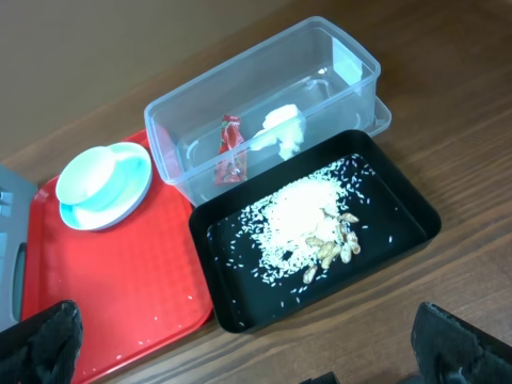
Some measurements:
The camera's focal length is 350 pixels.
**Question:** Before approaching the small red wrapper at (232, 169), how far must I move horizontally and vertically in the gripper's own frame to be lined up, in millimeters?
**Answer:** 22 millimeters left, 93 millimeters down

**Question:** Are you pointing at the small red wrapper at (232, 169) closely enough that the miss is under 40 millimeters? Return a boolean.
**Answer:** false

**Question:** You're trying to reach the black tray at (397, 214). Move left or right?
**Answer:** right

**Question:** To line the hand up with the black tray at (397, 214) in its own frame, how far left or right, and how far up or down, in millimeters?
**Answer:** 182 millimeters right, 130 millimeters down

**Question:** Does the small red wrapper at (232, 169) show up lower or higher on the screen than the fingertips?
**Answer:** higher

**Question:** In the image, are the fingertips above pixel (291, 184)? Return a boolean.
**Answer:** false

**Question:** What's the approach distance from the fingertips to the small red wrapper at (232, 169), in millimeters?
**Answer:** approximately 357 millimeters

